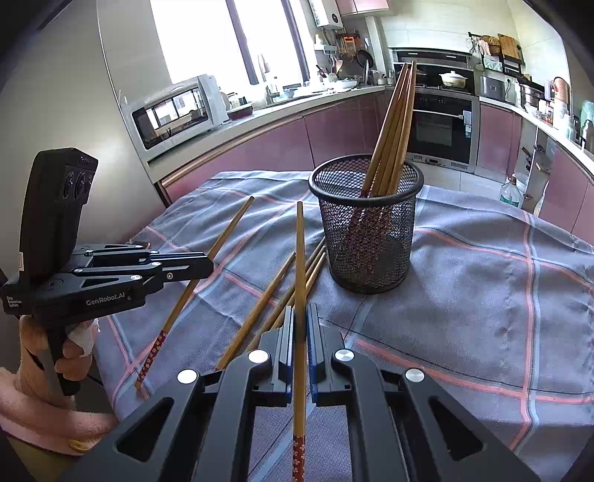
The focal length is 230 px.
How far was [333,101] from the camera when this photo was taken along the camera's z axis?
1089 mm

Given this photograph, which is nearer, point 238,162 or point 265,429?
point 265,429

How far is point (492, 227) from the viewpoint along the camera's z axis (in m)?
0.199

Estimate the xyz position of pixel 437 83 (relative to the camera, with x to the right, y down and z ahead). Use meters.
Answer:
(1.340, -1.662, 1.395)

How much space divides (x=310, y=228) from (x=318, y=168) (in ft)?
0.349

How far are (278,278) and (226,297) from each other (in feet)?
0.196

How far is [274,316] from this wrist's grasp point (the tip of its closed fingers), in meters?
0.075

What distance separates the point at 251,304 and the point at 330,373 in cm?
15.4

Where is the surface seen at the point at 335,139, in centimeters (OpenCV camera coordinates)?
(21.7, -69.5, 121.3)

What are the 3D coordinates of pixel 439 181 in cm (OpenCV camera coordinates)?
(122.3, -64.9, 162.2)

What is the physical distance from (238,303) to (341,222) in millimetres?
131

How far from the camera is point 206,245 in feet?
0.992

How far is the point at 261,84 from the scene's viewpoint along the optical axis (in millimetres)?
1199

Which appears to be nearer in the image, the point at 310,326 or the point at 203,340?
the point at 310,326

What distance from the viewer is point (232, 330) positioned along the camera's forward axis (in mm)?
198

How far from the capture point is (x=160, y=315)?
0.228m

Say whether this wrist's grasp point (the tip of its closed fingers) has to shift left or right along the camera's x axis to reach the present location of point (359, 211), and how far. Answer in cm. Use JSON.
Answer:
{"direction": "right", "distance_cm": 3.9}

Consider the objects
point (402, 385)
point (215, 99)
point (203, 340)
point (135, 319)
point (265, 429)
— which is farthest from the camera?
point (215, 99)

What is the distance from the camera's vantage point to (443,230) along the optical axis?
22.2 cm

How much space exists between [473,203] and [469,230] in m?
0.060

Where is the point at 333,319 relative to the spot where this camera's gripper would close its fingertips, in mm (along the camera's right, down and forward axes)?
(29, 16, 56)

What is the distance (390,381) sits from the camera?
2.75 inches

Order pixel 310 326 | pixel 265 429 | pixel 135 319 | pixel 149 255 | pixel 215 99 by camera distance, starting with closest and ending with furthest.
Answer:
pixel 310 326 → pixel 265 429 → pixel 149 255 → pixel 135 319 → pixel 215 99

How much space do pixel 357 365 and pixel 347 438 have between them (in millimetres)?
93

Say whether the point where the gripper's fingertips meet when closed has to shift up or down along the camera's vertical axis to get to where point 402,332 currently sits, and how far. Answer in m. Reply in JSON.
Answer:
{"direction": "down", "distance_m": 0.023}

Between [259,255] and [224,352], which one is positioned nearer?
[224,352]

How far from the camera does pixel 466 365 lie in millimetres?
123
